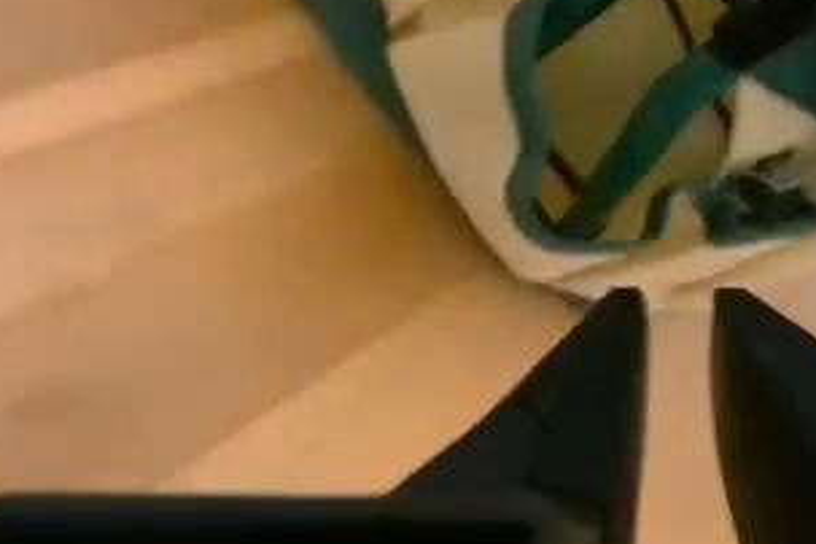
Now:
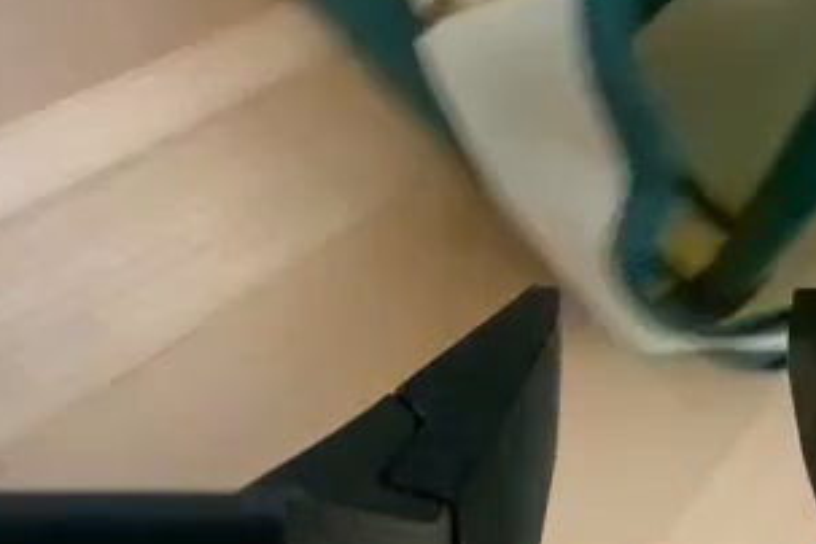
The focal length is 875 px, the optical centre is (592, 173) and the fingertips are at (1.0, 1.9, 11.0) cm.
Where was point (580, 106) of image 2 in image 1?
[499, 103]
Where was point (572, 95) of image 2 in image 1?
[494, 96]
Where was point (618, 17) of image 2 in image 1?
[526, 51]
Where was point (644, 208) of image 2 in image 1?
[529, 173]
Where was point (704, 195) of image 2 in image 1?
[565, 167]
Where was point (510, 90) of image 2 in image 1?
[451, 87]
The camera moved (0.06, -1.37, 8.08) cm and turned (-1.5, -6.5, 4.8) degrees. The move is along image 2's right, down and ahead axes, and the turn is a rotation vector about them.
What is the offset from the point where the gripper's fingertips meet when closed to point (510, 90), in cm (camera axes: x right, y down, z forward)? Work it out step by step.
In image 1: (451, 87)
Lens distortion: small
Without the rotation = (451, 87) rotated by (1.5, 6.5, -4.8) degrees = (544, 73)
Disparity in x = 544 − 510 = 34 px
Pixels from centre = 544 − 592 = -48 px
Depth = (focal length × move right − pixels from centre × move ahead) ÷ disparity = (875 × 0.06 − (-48) × 8.08) ÷ 34 = (52.5 − (-387.84)) ÷ 34 = 440.34 ÷ 34 = 13.0 cm
Right of the camera = (x − centre x) × depth ÷ focal length = (510 − 592) × 13.0 ÷ 875 = -1.2 cm
Down from the camera = (y − centre y) × depth ÷ focal length = (90 − 173) × 13.0 ÷ 875 = -1.2 cm
From the fingertips = (right, down, depth) − fingertips = (-1.2, -1.2, 13.0) − (1.0, 1.9, 11.0) = (-2.2, -3.1, 2.0) cm
Between the fingers? no
